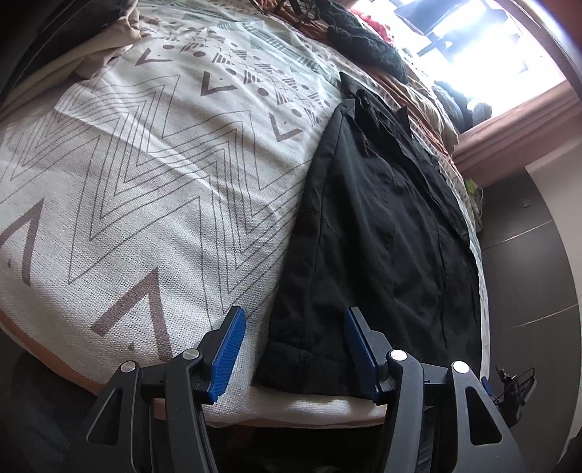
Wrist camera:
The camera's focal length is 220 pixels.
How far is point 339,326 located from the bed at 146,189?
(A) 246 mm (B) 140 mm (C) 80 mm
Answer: B
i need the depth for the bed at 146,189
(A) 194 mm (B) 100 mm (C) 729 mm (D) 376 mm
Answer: B
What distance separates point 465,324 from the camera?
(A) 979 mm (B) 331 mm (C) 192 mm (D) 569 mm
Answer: B
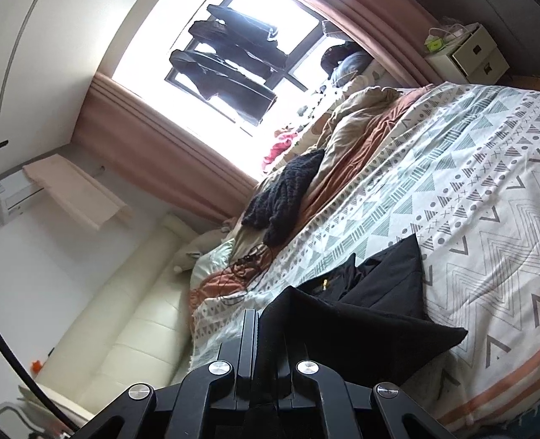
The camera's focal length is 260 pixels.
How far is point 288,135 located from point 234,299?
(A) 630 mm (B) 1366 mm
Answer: B
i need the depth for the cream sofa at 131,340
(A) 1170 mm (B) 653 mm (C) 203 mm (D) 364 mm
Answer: A
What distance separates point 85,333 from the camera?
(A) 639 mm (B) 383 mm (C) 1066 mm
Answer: C
